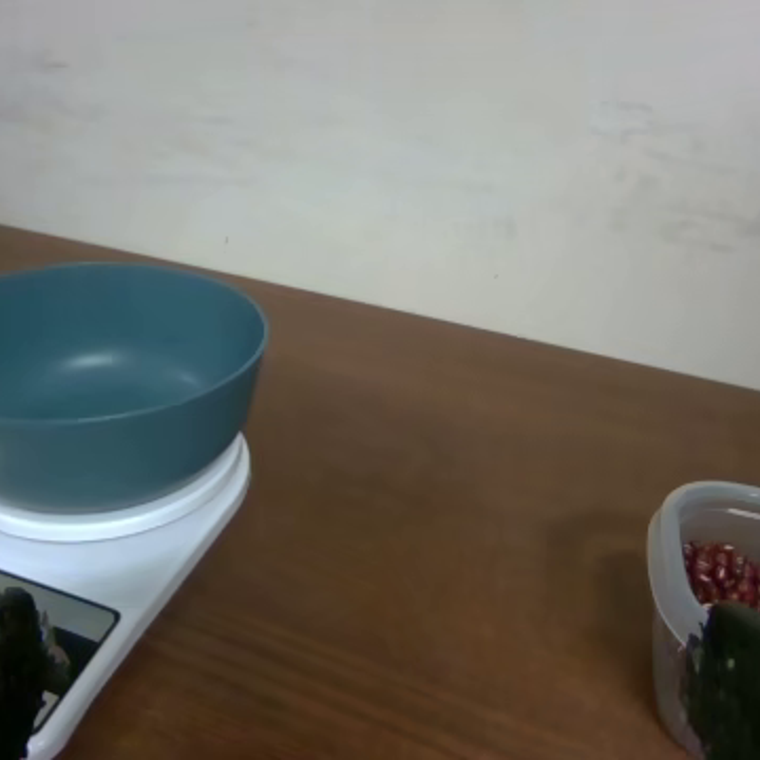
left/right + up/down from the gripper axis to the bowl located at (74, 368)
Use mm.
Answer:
left by 176 millimetres; down by 87 millimetres
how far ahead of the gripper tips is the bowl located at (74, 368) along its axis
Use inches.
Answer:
roughly 11 inches
